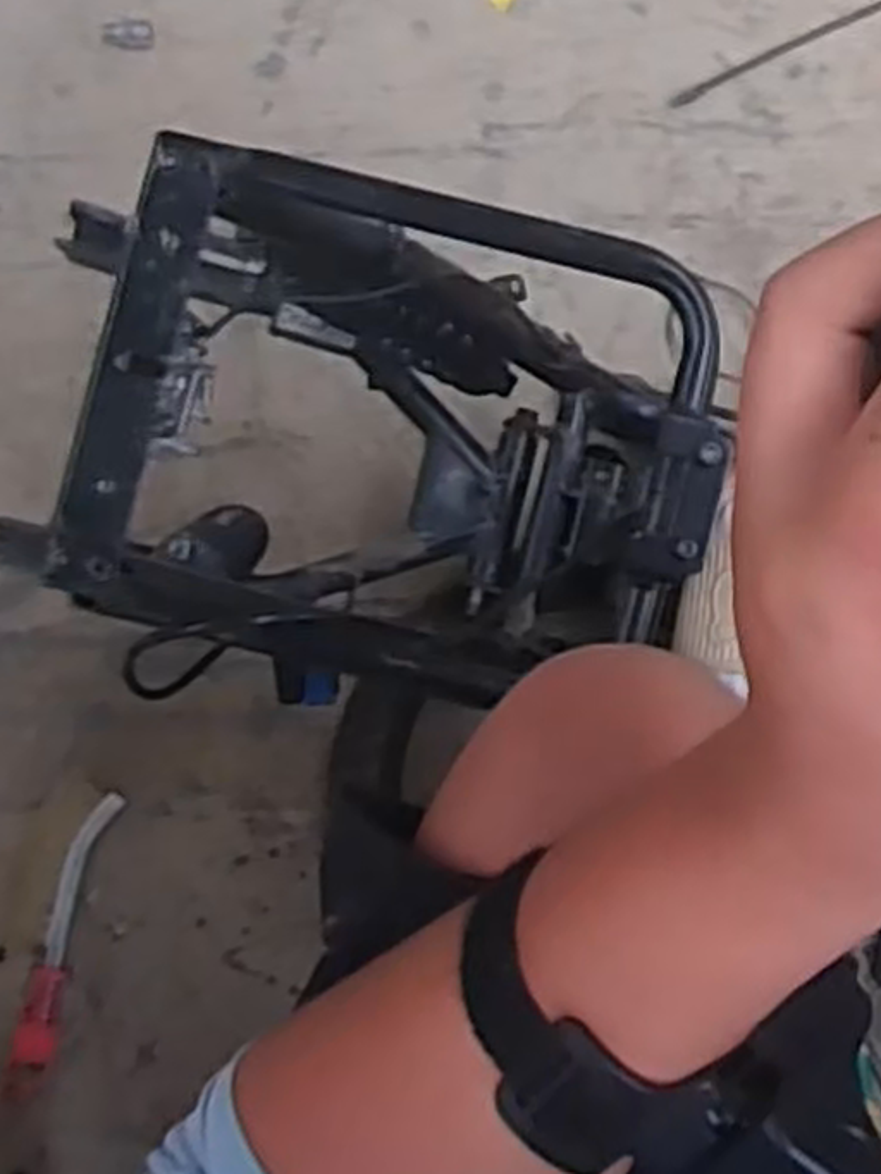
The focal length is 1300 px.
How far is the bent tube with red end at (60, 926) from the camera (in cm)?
97.5
